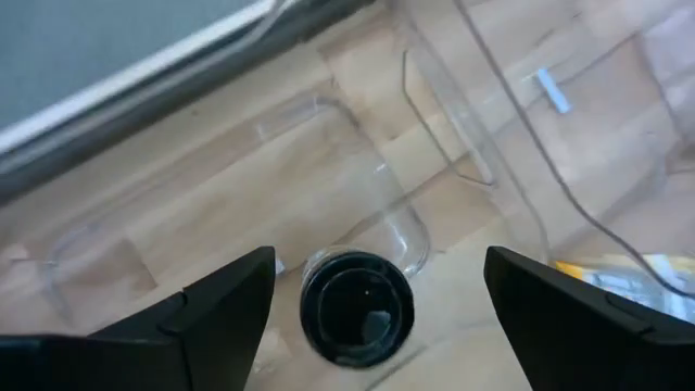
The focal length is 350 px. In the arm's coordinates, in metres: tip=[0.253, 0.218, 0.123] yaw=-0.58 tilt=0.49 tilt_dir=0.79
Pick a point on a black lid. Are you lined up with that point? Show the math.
Black lid: at (355, 311)
Spot straight below the gripper: (369, 257)
Offset right in the image ~ -0.006 m
Offset up in the image ~ -0.020 m
Image right, in the arm's axes = (cos(yaw), sin(yaw)) = (cos(-0.58), sin(-0.58)) = (0.836, -0.548)
Image up, in the arm's axes = (-sin(yaw), cos(yaw)) = (0.548, 0.836)
Move = offset right * image right + offset up * image up = -0.006 * (0.836, -0.548) + (-0.020) * (0.548, 0.836) = (-0.016, -0.013) m
Goal = tip + move = (0.253, 0.218) + (-0.016, -0.013) = (0.237, 0.205) m
Length of the move = sqrt((-0.016)**2 + (-0.013)**2) = 0.021 m
Lined up (within 0.02 m)? 0.021 >= 0.02, so no
